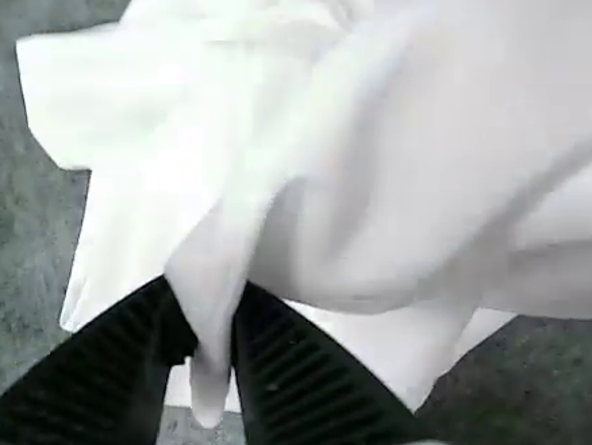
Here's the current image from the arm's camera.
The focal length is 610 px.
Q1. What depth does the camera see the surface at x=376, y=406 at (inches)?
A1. 3.6 in

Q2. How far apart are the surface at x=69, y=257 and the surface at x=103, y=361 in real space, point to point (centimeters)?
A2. 11.4 cm

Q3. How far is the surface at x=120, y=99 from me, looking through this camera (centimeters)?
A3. 17.9 cm

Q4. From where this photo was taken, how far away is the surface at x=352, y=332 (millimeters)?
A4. 178 mm

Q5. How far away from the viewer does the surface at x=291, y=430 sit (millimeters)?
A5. 89 mm

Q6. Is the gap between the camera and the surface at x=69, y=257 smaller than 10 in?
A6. yes

